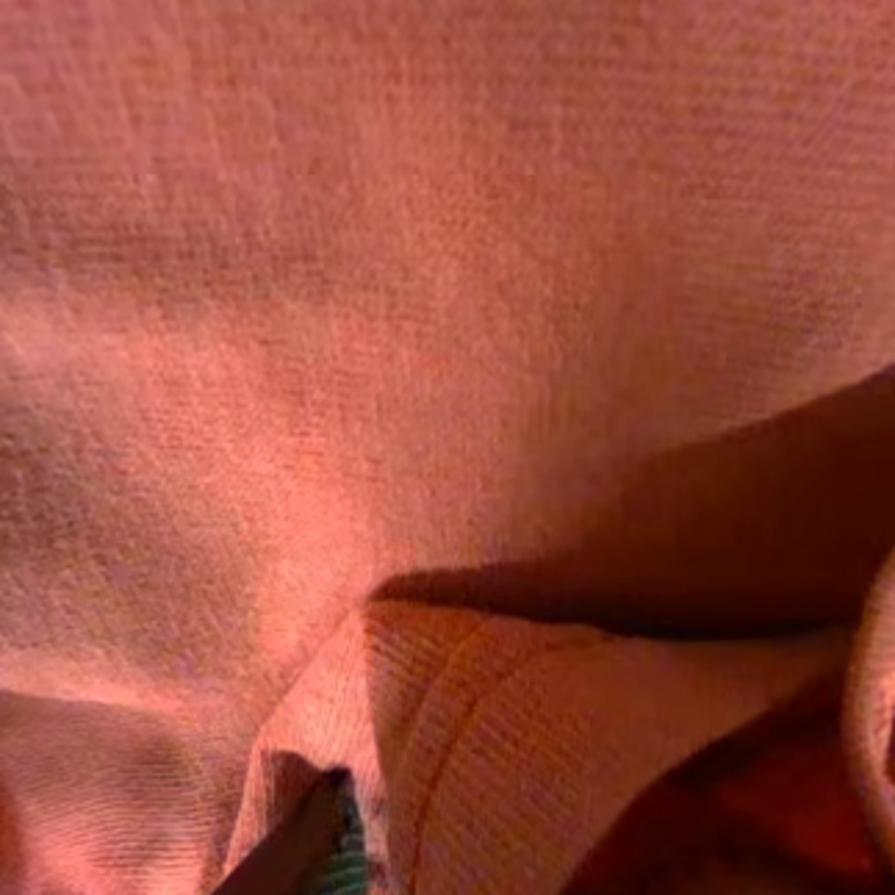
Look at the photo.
### Left or right: where is the shirt at (311, 361) relative to the jaws?
Left, that's it.

### How far above or below the gripper's pointing line does the shirt at (311, 361) sit in the in-hand camera in inches? Round it.
Approximately 2 in up.

### Tell me the distance from the camera to the shirt at (311, 361). Answer in inches. Round it.
3 in or so.

